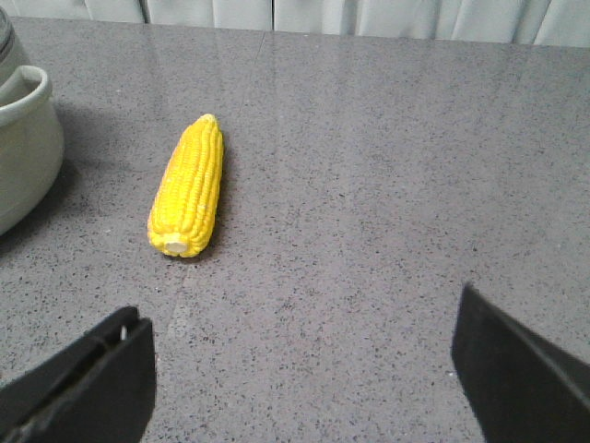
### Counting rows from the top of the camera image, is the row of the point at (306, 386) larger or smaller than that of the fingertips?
Larger

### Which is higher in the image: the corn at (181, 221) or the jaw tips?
The corn at (181, 221)

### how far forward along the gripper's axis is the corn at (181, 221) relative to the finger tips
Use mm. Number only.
224

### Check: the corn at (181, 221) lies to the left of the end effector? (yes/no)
Yes

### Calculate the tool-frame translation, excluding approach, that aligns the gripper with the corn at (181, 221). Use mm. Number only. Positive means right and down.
(-90, 59)

